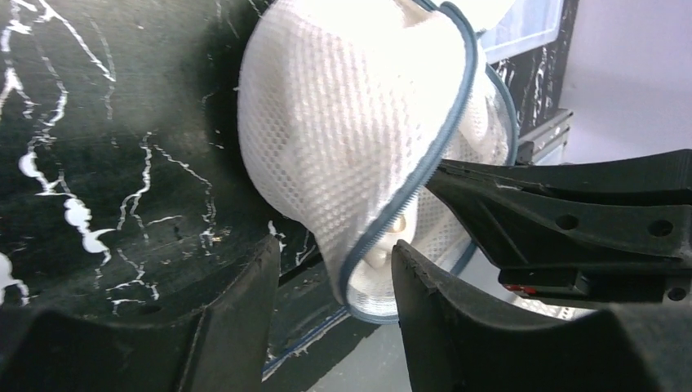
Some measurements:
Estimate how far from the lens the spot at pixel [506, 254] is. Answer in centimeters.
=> 20.9cm
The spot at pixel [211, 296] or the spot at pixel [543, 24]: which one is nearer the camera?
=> The spot at pixel [211, 296]
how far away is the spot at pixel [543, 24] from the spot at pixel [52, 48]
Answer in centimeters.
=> 40.5cm
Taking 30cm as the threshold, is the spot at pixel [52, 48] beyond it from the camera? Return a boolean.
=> False
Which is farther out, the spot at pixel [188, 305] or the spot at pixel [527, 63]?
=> The spot at pixel [527, 63]
